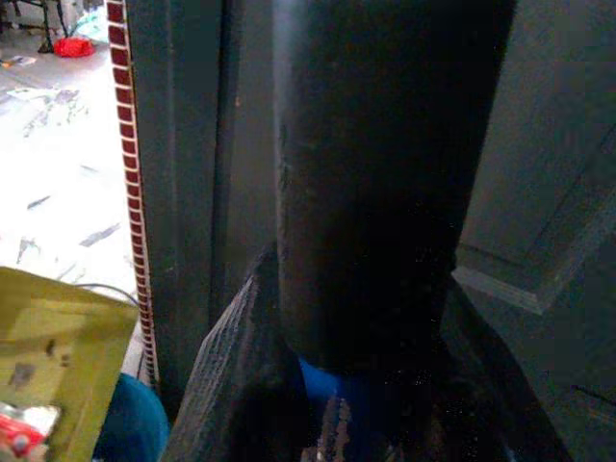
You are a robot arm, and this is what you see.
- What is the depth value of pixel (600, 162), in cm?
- Approximately 27.4 centimeters.
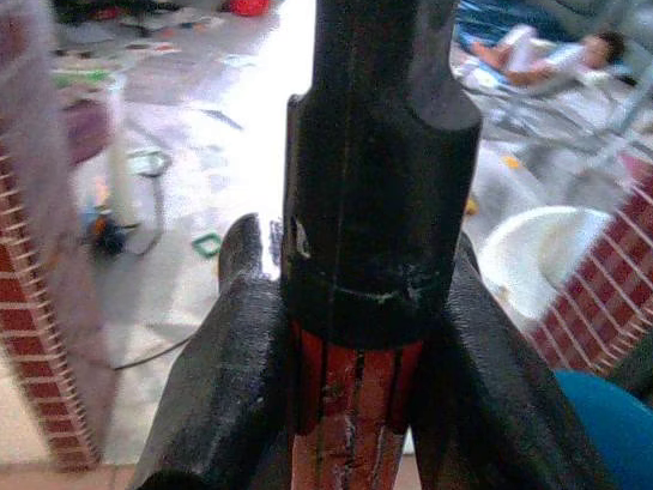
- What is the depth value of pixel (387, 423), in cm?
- Approximately 7.3 centimeters.
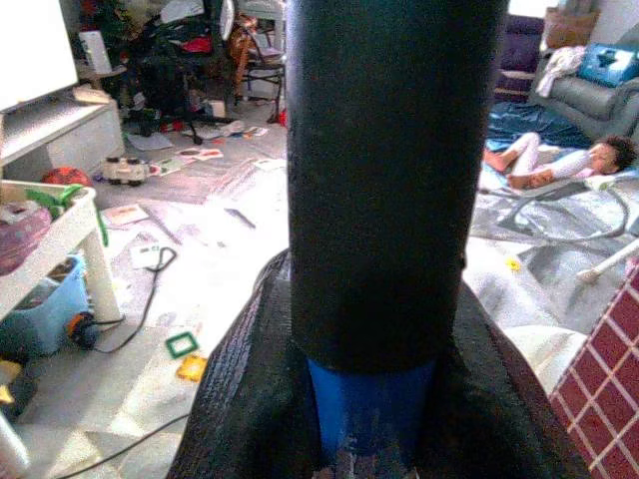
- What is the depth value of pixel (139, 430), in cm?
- Approximately 88.4 centimeters.
